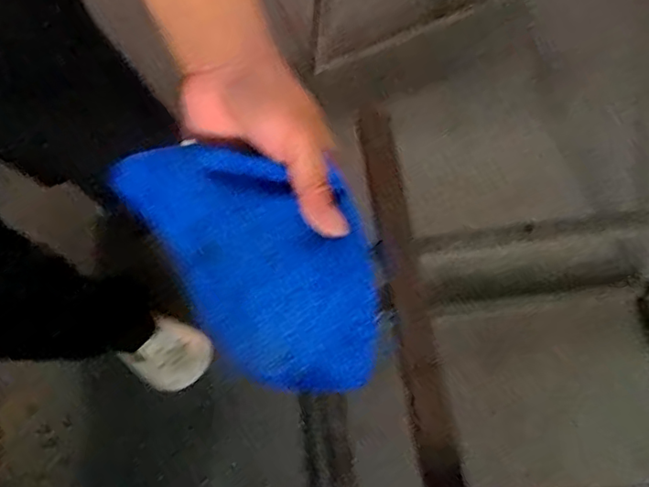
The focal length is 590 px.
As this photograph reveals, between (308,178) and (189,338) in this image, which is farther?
(189,338)

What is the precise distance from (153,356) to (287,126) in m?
0.722

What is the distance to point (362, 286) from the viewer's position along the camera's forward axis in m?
0.313

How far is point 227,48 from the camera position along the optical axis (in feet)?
1.016

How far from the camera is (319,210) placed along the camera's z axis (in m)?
0.315

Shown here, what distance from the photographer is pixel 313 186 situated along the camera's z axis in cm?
31.4

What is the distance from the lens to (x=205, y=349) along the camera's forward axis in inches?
41.21

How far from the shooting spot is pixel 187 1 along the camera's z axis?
30.7 centimetres

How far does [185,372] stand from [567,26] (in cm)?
102.9

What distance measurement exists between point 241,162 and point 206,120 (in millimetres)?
31

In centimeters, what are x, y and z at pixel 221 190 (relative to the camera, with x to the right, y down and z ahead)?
(-5.9, -3.0, 33.1)

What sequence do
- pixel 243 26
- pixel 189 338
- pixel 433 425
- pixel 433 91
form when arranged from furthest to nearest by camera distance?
pixel 433 91
pixel 189 338
pixel 433 425
pixel 243 26

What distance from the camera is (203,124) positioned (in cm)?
32.7

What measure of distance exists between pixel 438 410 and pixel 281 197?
36.1 centimetres

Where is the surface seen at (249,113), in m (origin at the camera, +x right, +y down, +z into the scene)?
(-0.041, -0.070, 0.315)

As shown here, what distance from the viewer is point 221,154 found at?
1.070ft

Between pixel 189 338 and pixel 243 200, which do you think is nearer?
pixel 243 200

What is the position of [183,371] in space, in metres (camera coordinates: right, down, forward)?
(-0.244, 0.220, 1.001)

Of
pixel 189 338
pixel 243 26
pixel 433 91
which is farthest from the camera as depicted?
pixel 433 91

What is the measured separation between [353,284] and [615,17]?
1127 mm

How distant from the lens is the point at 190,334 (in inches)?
40.46

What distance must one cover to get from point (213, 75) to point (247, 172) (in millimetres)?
55
